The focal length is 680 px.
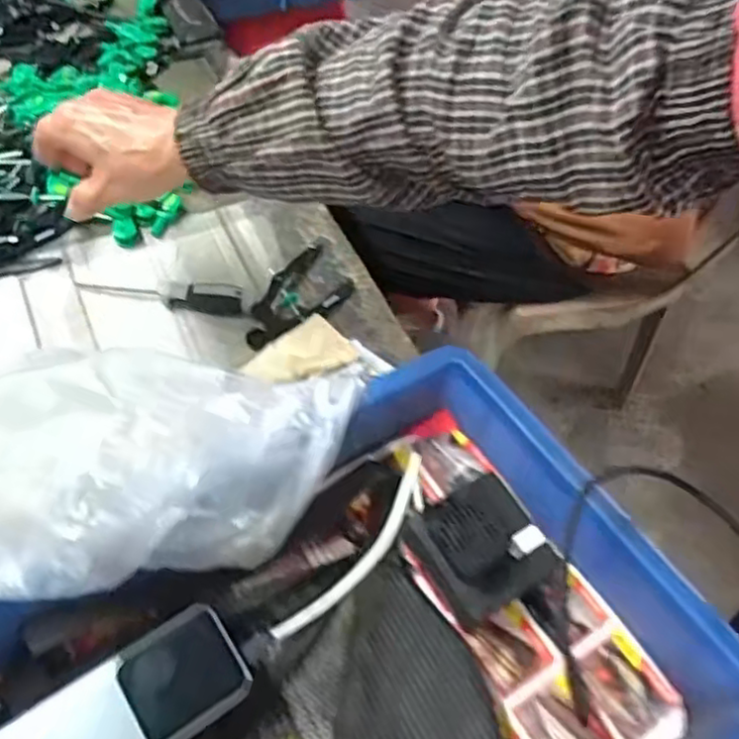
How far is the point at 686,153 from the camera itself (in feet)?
0.871

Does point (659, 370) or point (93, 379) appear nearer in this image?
point (93, 379)

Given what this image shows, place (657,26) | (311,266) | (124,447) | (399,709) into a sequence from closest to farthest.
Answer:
(657,26), (124,447), (399,709), (311,266)

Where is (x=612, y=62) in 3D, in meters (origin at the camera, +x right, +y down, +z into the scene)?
(0.096, -0.121, 0.270)

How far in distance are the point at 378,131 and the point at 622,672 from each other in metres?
0.353

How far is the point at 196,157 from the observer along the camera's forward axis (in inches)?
15.46

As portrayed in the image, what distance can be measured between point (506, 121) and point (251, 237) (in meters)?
0.366

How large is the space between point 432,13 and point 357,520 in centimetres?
30.8

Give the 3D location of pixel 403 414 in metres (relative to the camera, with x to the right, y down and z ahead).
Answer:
(0.024, 0.032, 0.485)

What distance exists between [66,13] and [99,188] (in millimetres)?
572

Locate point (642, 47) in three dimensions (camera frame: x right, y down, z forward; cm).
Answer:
(10.2, -12.1, 25.5)

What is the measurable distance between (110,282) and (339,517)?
0.294 meters

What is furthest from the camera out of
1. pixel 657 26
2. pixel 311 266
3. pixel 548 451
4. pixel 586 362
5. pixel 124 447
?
pixel 586 362

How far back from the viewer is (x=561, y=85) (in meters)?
0.285

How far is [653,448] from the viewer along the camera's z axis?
4.318ft

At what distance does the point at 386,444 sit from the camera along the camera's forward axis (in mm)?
495

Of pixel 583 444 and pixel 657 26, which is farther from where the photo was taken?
pixel 583 444

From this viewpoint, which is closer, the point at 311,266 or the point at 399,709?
the point at 399,709

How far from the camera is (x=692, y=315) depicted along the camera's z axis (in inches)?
61.14

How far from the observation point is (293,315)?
0.576 metres

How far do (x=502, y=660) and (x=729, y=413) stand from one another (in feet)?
3.748

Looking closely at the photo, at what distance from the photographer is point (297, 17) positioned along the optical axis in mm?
1203

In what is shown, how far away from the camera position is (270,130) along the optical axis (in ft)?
1.223
